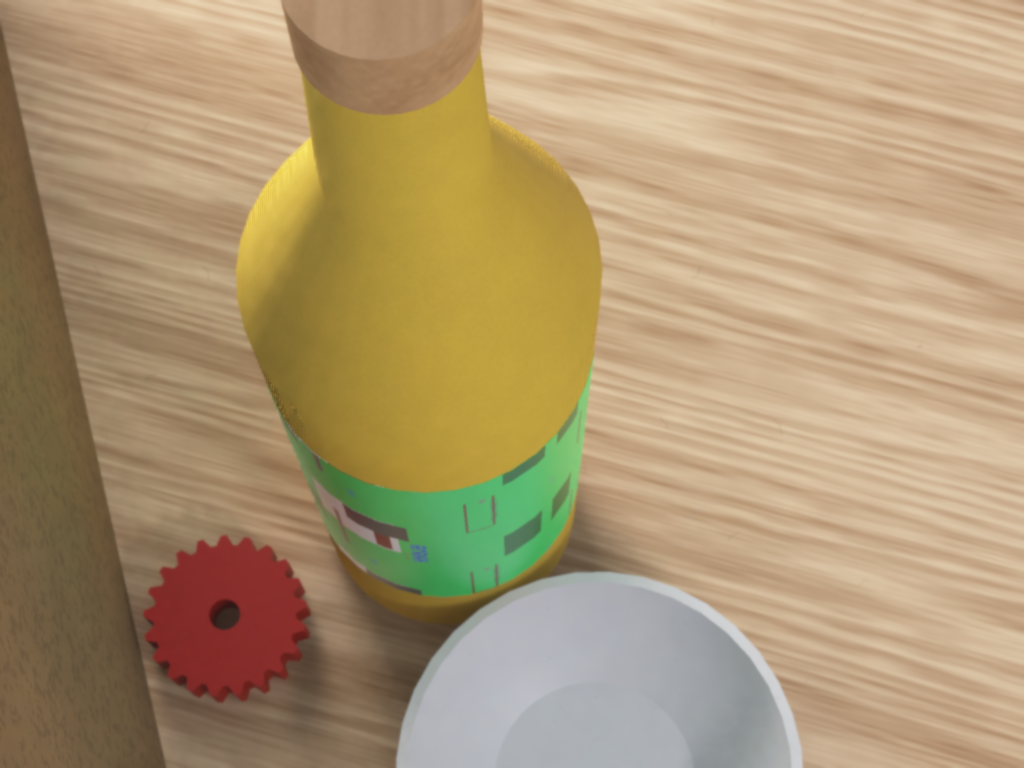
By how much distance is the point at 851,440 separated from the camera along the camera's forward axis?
1.808ft

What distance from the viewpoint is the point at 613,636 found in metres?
0.518

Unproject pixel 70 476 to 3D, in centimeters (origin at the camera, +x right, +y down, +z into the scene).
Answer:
(-12.2, 2.6, 49.2)

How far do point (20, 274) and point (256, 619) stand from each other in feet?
0.393

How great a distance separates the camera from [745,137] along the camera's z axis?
0.585 m

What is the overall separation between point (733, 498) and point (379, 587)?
115 mm

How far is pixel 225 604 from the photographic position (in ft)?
1.736

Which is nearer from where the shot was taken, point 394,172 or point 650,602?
point 394,172

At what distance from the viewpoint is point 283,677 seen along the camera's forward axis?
1.720ft

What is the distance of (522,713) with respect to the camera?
52.0cm

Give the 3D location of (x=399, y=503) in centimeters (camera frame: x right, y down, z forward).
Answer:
(-2.5, 2.7, 40.1)

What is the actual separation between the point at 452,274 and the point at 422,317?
1.1 cm

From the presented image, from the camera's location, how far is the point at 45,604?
0.411 meters

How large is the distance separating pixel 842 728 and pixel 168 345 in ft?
0.781

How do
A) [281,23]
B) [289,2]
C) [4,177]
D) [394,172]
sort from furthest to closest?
[281,23]
[4,177]
[394,172]
[289,2]

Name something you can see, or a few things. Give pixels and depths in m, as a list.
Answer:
- gear [239, 645]: 0.518 m

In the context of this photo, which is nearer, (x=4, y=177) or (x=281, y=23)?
(x=4, y=177)

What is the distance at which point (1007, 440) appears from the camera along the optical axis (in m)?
0.551
